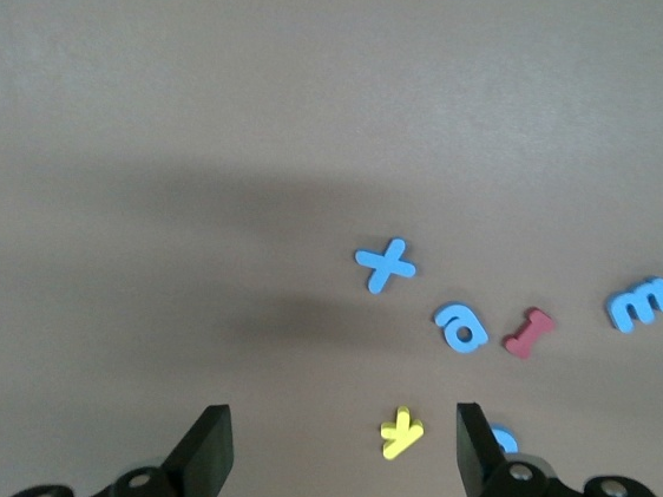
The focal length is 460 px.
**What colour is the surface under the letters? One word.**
Grey

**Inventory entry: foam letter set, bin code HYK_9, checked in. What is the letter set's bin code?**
HYK_9

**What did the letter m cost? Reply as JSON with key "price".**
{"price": "can't tell from the photo"}

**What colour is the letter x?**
Blue

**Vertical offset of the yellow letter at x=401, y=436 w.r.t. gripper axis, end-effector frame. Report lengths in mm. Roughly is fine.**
down: 80 mm

